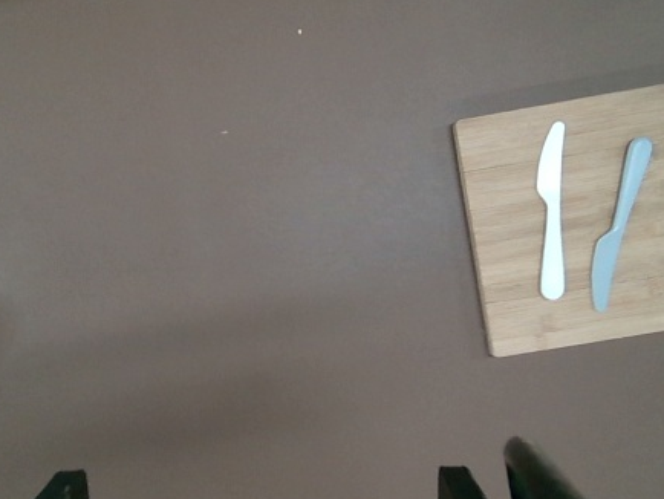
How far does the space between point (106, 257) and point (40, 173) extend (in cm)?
11.2

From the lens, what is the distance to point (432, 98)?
0.602 meters

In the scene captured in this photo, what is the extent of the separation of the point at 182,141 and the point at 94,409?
11.55 inches

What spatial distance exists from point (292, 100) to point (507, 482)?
17.39 inches

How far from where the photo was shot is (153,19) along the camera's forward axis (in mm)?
601

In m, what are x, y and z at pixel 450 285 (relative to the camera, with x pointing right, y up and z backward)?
(0.119, -0.036, -0.603)

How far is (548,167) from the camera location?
588 mm

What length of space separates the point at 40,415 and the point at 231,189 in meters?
0.312

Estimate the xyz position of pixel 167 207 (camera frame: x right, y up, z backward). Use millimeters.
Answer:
(-169, 43, -601)

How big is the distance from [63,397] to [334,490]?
0.978ft

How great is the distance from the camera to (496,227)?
59.0 cm

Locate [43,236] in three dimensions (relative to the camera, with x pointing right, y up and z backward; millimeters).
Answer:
(-301, 14, -601)

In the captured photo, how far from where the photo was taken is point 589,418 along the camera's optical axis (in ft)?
1.977

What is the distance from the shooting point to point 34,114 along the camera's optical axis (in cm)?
60.1

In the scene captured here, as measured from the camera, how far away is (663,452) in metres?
0.603

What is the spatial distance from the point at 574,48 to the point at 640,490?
0.448 meters

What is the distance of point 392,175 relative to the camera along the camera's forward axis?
602 millimetres

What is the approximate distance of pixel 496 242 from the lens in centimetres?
59.1
